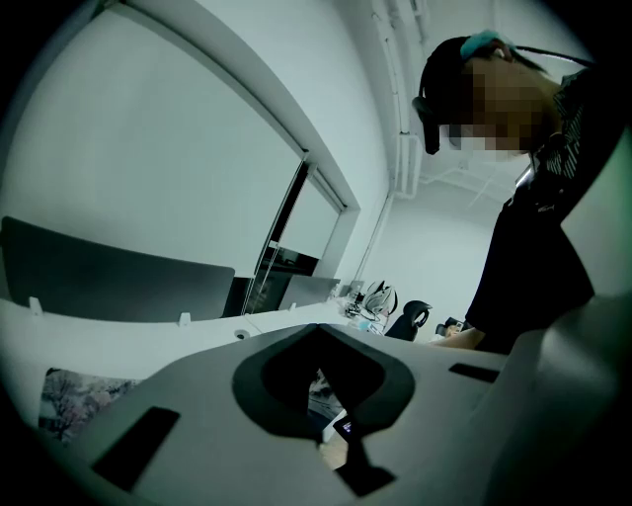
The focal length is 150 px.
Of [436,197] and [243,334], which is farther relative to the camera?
[436,197]

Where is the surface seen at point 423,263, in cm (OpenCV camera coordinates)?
(182.0, 19.0, 221.8)

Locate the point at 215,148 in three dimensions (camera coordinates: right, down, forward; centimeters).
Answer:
(-39.5, -40.9, 45.2)

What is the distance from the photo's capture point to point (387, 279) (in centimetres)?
244.7

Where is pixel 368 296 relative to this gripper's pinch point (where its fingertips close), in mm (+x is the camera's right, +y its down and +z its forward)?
(624, 483, 1581)

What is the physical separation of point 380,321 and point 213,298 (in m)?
1.519

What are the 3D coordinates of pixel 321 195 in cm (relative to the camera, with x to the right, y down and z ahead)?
(4.5, -48.1, 120.9)

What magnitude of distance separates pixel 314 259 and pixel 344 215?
22.49 inches

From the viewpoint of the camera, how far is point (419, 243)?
229.7 centimetres

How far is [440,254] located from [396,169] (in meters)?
1.583

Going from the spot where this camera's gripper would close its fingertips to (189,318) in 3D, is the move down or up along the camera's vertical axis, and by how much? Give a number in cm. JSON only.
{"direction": "down", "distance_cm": 18.8}

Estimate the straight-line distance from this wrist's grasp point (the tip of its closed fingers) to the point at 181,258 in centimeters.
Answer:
67.7

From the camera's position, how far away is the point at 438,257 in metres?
2.109

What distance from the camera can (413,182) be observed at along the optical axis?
1.995m

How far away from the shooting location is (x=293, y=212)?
1.024 m

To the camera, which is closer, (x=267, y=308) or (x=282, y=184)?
(x=282, y=184)

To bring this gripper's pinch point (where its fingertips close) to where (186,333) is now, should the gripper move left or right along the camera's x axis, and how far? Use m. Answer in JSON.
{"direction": "left", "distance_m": 0.456}

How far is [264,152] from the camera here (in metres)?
0.629

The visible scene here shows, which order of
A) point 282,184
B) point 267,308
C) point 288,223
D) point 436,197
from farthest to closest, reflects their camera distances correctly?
1. point 436,197
2. point 267,308
3. point 288,223
4. point 282,184

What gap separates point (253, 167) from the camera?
2.027ft

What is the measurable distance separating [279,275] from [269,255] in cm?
28.3

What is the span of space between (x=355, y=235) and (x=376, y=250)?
117.1 cm

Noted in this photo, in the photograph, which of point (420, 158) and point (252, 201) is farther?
point (420, 158)

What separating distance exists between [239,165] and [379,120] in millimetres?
1600

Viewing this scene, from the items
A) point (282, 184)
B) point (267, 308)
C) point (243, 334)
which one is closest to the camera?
point (243, 334)

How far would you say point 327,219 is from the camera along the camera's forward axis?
143.3cm

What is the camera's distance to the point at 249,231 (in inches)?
28.92
